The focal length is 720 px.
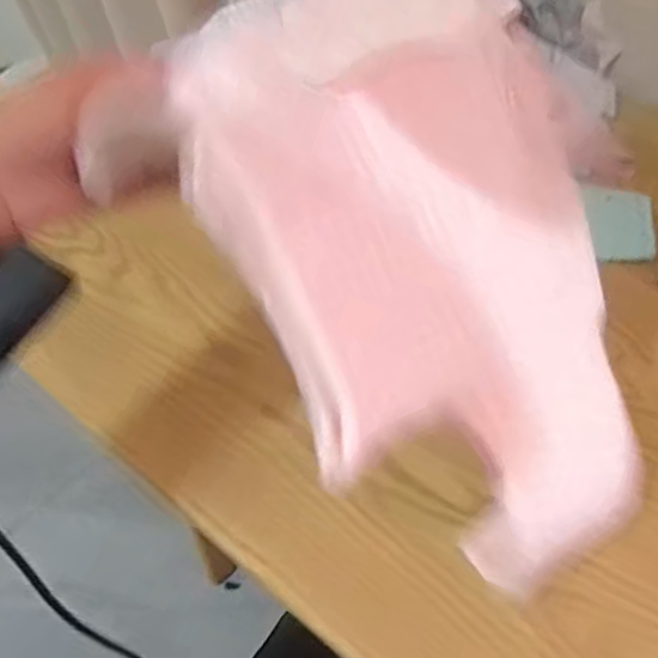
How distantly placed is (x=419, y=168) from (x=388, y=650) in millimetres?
288

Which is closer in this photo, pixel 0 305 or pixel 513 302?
pixel 0 305

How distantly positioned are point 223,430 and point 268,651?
0.28m

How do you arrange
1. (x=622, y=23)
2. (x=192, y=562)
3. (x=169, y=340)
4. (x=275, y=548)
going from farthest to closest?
(x=192, y=562) → (x=622, y=23) → (x=169, y=340) → (x=275, y=548)

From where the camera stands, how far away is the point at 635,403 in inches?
19.63

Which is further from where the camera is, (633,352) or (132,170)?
(633,352)

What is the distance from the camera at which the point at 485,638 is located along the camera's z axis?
1.378 feet

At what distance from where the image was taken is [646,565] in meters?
0.44

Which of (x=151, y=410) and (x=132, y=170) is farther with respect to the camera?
(x=151, y=410)

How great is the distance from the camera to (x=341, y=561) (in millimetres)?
463

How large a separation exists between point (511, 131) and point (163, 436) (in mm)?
324

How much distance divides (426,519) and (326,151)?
243mm

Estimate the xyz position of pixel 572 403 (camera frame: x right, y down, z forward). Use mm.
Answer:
(145, 45, 416)

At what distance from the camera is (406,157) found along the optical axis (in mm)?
428

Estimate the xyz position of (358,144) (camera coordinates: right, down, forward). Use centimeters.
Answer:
(1.8, -10.6, 41.3)

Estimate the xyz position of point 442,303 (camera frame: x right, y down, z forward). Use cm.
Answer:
(6.7, -1.5, 41.9)

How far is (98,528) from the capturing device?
1.32 metres

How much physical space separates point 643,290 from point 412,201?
0.24 metres

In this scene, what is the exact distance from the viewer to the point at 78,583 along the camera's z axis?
129.1 centimetres

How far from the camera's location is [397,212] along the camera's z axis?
0.42 m

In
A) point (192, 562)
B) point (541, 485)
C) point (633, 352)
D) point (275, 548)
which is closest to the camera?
point (541, 485)

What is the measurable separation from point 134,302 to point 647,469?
0.43 m

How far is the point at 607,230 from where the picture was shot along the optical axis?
59.2 cm
